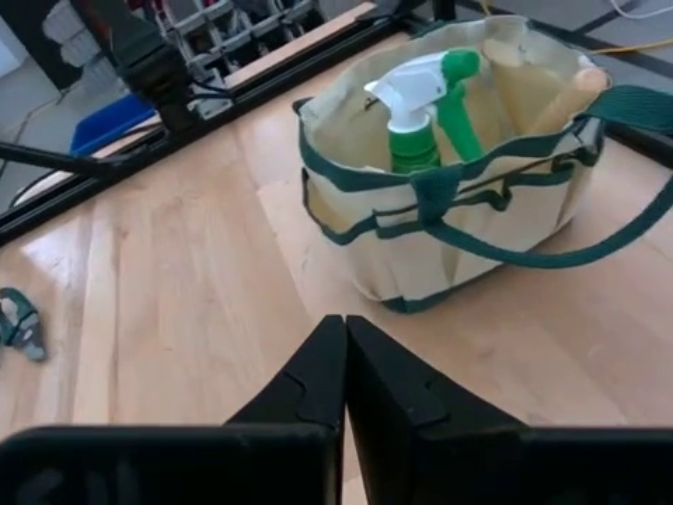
Question: Less than 40cm from the camera: is that where the spot at pixel (68, 202) is? Yes or no?
Answer: No.

Question: Can you tell how far the spot at pixel (192, 258) is from the camera? Answer in centimetres. Round it.
Answer: 48cm.

Question: I want to know how far the spot at pixel (533, 54) is from the spot at pixel (267, 20). Answer in centimetres. Round it.
Answer: 210cm.

Question: Checking: how far is the spot at pixel (533, 54) from my camera right now? Answer in centimetres. Round it.
Answer: 29cm.

Question: If I'm looking through this camera, how far away is the spot at pixel (170, 42)? Answer in centimetres. Round it.
Answer: 60cm.

Question: Which object, the spot at pixel (247, 306) or the spot at pixel (267, 20), has more distance to the camera?
Answer: The spot at pixel (267, 20).

Question: what is distance of the spot at pixel (170, 227) to the camera
Answer in centimetres. Round it.
Answer: 54cm.

